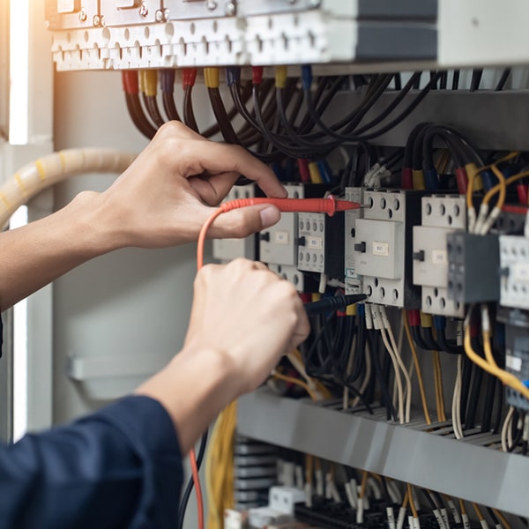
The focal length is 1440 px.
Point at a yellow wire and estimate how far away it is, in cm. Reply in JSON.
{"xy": [417, 370], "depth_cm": 115.5}
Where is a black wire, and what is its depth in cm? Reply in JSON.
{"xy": [474, 390], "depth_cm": 111.3}
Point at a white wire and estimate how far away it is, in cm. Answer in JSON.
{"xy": [399, 363], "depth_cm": 113.5}
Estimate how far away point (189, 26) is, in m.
0.966
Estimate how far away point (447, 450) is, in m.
1.094
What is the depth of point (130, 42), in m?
1.027
